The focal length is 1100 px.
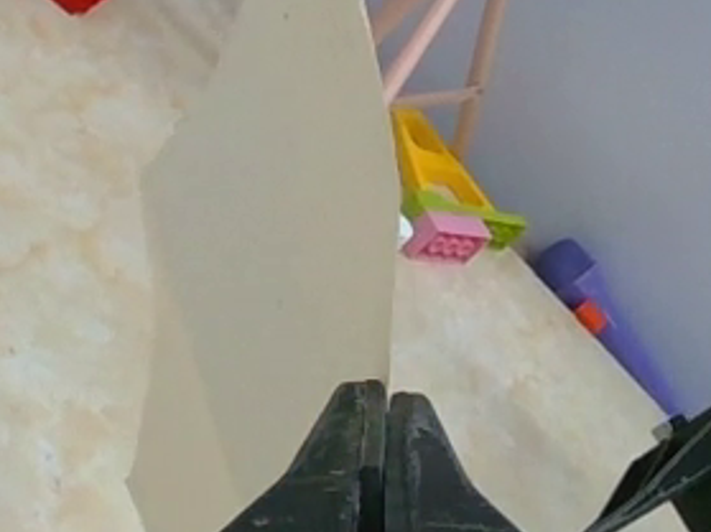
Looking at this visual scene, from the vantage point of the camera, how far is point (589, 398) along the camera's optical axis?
816mm

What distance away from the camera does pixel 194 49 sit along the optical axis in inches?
30.23

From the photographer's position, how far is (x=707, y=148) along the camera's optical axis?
34.41 inches

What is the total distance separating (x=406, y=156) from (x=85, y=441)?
424 mm

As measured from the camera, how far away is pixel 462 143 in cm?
88.5

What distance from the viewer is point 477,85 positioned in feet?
2.722

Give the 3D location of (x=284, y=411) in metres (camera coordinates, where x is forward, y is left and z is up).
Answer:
(0.167, 0.011, -0.022)

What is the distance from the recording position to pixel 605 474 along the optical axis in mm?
761

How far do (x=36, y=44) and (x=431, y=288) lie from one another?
1.004 ft

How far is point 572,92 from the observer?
90.3cm

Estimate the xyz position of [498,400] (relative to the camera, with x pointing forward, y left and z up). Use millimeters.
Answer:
(730, -95, -90)

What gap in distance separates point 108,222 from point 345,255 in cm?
45.8

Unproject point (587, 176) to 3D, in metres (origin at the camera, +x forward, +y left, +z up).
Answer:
(0.919, -0.194, 0.074)

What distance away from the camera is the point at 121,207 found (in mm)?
606

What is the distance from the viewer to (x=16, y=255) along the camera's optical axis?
0.534 metres
